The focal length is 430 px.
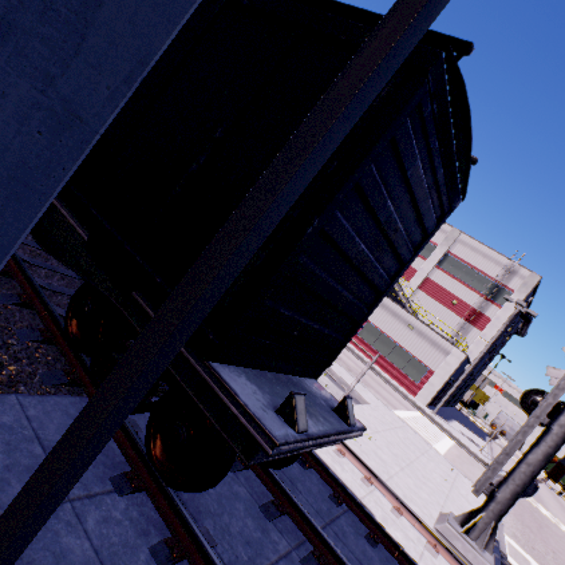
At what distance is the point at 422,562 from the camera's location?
7410mm

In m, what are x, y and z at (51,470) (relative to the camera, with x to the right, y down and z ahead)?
(-1.34, 1.08, 2.50)

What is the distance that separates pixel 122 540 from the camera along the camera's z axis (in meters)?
3.59

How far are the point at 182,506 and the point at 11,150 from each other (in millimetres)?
3482

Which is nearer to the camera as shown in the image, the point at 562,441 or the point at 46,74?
the point at 46,74

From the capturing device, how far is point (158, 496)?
416cm

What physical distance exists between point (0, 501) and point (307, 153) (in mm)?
3266

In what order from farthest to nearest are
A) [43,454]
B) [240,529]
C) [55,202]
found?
[55,202]
[240,529]
[43,454]

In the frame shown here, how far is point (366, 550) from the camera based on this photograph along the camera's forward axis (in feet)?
21.0

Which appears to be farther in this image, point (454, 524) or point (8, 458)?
point (454, 524)

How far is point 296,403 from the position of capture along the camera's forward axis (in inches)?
156

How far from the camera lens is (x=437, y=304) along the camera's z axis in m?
41.9

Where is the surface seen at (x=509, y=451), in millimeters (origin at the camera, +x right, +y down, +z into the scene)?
(4774, 3545, 9290)

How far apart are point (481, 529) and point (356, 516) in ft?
13.2

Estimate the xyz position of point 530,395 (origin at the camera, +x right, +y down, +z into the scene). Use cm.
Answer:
(581, 263, 1028)

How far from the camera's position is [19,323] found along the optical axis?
5.24 meters

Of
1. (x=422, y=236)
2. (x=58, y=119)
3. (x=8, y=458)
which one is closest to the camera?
(x=58, y=119)

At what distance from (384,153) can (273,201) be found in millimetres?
2062

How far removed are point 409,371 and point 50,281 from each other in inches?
1223

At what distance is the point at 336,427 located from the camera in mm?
4932

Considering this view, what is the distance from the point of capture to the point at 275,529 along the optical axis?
525cm

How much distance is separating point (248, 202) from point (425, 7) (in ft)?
4.66

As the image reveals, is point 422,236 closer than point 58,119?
No
